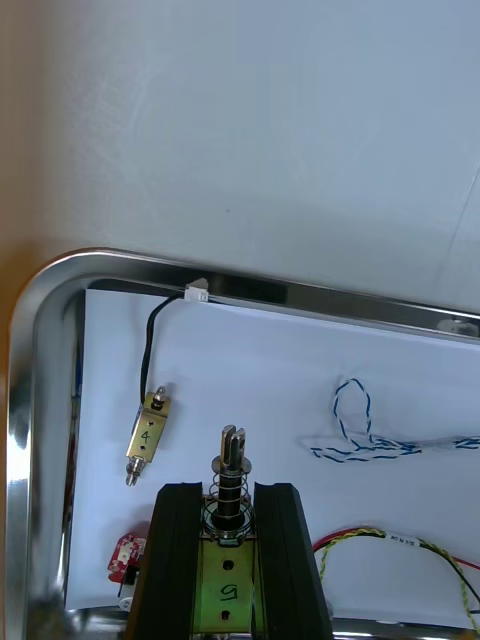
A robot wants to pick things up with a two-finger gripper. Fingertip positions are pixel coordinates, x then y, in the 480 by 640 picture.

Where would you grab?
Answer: [[112, 411], [187, 422]]

